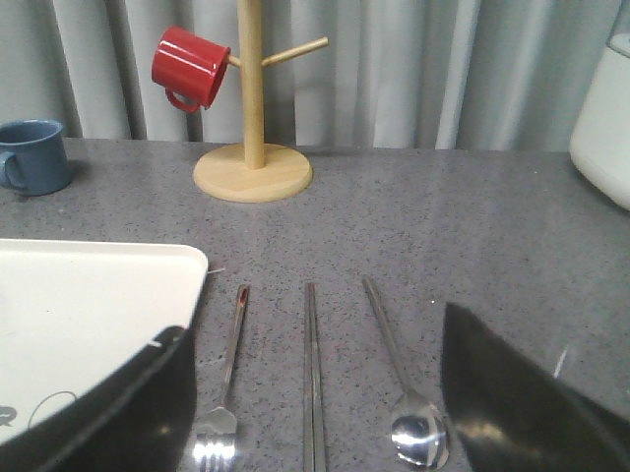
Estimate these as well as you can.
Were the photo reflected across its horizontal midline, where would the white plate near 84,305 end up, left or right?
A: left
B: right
A: left
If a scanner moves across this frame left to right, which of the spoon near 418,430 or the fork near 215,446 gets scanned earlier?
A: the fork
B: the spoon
A: the fork
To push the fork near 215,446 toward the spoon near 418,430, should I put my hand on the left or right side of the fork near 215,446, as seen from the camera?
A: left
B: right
A: left
